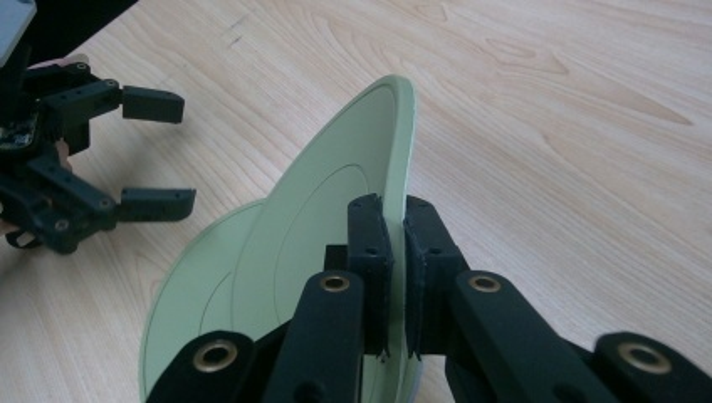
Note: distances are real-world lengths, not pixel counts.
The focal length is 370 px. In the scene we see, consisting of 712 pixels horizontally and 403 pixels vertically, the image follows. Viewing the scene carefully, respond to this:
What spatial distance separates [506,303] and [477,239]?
0.142 meters

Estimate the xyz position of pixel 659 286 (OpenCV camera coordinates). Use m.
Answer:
(0.145, 0.040, 0.172)

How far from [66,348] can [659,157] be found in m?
0.375

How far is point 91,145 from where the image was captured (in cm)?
31.6

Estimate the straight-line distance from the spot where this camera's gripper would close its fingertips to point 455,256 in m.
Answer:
0.036

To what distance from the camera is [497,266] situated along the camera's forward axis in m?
0.193

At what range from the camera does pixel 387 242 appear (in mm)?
85

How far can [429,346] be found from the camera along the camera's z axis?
0.269 feet

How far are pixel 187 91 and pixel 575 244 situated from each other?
31.4 cm

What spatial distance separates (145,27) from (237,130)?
0.201 m

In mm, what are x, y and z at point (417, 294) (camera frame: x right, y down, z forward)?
(14, 20, 80)

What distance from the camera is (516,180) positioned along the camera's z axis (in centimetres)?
21.2

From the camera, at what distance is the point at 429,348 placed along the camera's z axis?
0.270ft

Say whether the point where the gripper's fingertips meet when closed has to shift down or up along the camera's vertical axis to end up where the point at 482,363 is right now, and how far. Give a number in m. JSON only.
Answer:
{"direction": "down", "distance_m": 0.018}

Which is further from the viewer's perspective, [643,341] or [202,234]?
[202,234]

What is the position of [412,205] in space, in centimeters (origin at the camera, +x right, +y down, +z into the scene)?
(1.7, 0.1, 10.9)

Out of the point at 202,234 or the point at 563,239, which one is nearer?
the point at 563,239

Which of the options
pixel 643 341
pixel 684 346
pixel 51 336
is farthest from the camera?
pixel 51 336

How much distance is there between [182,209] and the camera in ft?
0.695

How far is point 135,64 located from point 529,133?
0.358 meters

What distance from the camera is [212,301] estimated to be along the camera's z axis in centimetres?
22.2

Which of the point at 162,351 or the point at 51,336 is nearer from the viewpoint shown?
the point at 162,351

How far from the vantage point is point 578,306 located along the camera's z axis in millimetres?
177

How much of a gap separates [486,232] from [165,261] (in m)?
0.207

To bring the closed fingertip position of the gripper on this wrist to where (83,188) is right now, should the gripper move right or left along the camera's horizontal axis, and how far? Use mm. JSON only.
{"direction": "left", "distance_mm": 152}

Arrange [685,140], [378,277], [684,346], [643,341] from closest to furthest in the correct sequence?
[643,341]
[378,277]
[684,346]
[685,140]

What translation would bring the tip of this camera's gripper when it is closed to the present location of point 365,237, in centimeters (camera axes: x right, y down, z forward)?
(-0.7, 0.0, -2.6)
